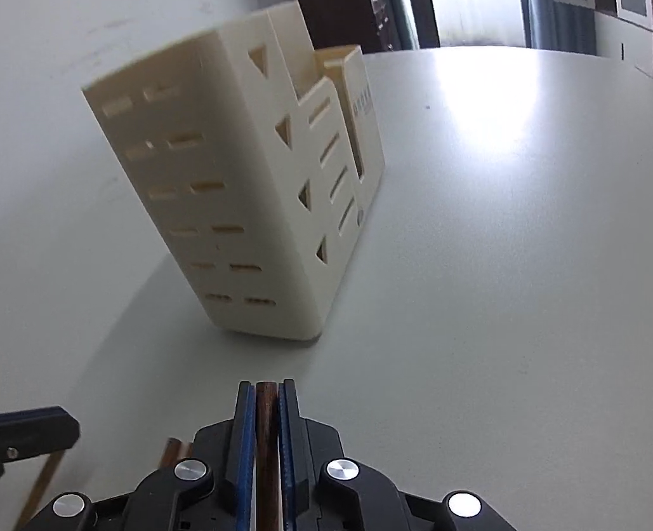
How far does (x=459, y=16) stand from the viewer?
2.494 metres

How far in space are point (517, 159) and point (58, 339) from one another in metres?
0.428

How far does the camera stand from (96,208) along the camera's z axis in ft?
1.482

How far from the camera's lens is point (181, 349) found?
0.231 metres

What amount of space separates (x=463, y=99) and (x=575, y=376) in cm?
38.0

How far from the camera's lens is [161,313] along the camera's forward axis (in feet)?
0.857

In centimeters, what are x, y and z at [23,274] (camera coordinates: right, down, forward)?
(-36.8, 0.2, 37.3)

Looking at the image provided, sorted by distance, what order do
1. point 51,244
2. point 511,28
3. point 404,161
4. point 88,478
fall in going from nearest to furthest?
point 88,478 → point 404,161 → point 51,244 → point 511,28

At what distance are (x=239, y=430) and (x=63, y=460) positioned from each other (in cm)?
18.2

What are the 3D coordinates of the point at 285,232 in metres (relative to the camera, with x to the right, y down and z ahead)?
(-0.018, -0.014, 0.168)

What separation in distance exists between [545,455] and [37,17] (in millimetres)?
1032

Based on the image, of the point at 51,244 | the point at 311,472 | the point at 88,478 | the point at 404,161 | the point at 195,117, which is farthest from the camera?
the point at 51,244

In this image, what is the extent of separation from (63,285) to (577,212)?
0.460 meters

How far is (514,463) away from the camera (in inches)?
5.44

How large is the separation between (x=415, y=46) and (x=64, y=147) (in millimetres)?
2753

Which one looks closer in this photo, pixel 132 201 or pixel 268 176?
pixel 268 176

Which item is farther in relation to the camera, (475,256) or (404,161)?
(404,161)

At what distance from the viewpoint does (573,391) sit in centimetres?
15.5

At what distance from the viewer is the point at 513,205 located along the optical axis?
0.269 m

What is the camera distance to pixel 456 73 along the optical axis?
0.528 meters

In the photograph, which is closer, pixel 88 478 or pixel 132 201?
pixel 88 478

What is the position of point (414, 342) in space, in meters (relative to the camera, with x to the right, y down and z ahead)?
(0.047, 0.039, 0.200)

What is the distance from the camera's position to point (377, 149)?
306mm
